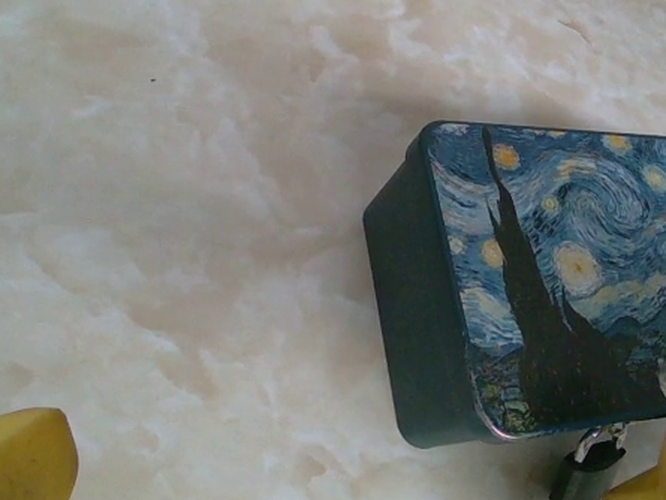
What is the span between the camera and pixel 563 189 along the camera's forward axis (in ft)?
0.822

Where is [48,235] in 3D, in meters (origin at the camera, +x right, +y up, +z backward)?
(-0.120, 0.006, -0.254)

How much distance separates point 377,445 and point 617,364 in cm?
10.7

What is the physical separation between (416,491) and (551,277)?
112 mm

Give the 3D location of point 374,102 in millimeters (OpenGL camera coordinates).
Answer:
(24, 84, -334)

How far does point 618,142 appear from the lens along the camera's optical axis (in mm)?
273

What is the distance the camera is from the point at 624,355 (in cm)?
22.8

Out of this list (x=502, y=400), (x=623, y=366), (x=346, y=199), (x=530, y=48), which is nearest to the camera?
(x=502, y=400)

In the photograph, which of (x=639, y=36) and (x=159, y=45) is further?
(x=639, y=36)

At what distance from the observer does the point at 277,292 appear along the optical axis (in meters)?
0.276

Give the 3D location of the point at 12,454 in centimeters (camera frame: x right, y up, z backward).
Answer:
(-4.4, -2.8, -8.3)

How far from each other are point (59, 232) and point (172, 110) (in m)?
0.082

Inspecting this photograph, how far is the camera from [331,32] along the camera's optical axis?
0.345 metres

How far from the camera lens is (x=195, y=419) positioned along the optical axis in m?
0.245

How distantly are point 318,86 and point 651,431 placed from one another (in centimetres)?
26.1

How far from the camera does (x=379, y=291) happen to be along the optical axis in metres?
0.284

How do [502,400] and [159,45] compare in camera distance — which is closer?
[502,400]

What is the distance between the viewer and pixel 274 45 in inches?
12.92

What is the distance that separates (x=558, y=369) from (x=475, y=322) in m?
0.037

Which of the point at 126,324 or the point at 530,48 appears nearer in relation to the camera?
the point at 126,324

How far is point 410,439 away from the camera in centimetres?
26.2

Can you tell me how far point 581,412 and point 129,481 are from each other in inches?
6.75

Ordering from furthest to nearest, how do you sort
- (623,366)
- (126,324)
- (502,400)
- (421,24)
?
(421,24) → (126,324) → (623,366) → (502,400)
